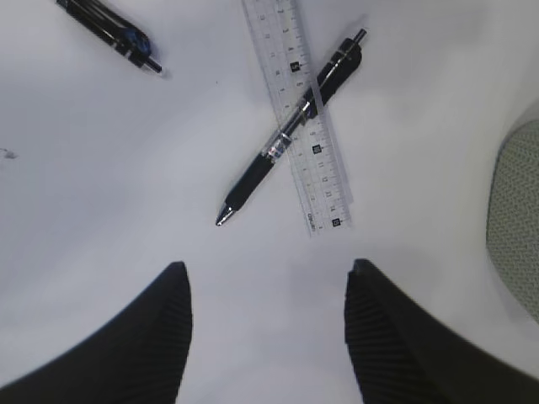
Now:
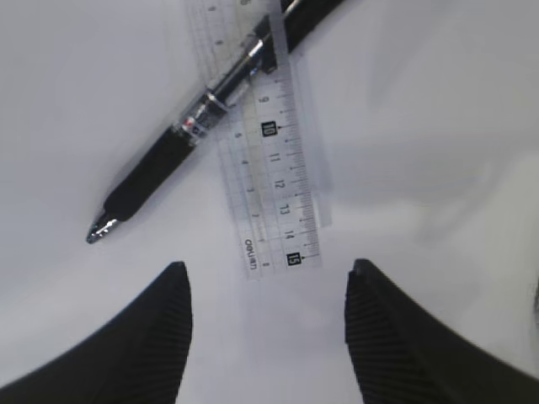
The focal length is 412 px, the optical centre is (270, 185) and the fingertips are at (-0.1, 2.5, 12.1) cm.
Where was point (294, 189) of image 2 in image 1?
[333, 181]
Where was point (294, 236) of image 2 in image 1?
[335, 208]
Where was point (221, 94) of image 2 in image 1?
[288, 132]
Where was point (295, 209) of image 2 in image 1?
[334, 193]
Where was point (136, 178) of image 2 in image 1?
[243, 183]
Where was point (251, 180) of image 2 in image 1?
[308, 179]
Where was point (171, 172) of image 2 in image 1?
[262, 179]
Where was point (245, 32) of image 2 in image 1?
[299, 98]
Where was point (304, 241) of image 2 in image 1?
[341, 211]
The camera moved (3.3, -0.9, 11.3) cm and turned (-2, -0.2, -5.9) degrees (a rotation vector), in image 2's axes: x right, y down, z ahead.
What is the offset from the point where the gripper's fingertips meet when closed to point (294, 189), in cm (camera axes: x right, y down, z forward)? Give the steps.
Match in image 1: (333, 181)
Lens distortion: small
Without the rotation = (333, 181) rotated by (2, 0.2, 5.9) degrees = (335, 173)
Shift in x = 335 - 294 = 41 px
Pixels from centre = 335 - 270 = 65 px
Depth = (focal length · move right - pixels from centre · move ahead) / shift = (412 · 3.3 - 65 · 11.3) / 41 = (1359.6 - 734.5) / 41 = 625.1 / 41 = 15.2 cm
Right of the camera = (x - centre x) · depth / focal length = (294 - 270) · 15.2 / 412 = 0.9 cm
Down from the camera = (y - centre y) · depth / focal length = (189 - 185) · 15.2 / 412 = 0.1 cm
From the fingertips = (right, down, depth) - fingertips = (0.9, 0.1, 15.2) - (-0.1, 2.5, 12.1) = (1.0, -2.4, 3.1) cm
If I closed now, would that point be between the fingertips? no
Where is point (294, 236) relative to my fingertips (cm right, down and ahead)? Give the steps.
Match in image 1: (335, 208)
Lens distortion: small
Without the rotation = (335, 208) rotated by (2, 0.2, 5.9) degrees = (334, 200)
Shift in x = 334 - 294 = 40 px
Pixels from centre = 334 - 270 = 64 px
Depth = (focal length · move right - pixels from centre · move ahead) / shift = (412 · 3.3 - 64 · 11.3) / 40 = (1359.6 - 723.2) / 40 = 636.4 / 40 = 15.9 cm
Right of the camera = (x - centre x) · depth / focal length = (294 - 270) · 15.9 / 412 = 0.9 cm
Down from the camera = (y - centre y) · depth / focal length = (236 - 185) · 15.9 / 412 = 2.0 cm
From the fingertips = (right, down, depth) - fingertips = (0.9, 2.0, 15.9) - (-0.1, 2.5, 12.1) = (1.0, -0.5, 3.8) cm
If I closed now, would that point be between the fingertips? no
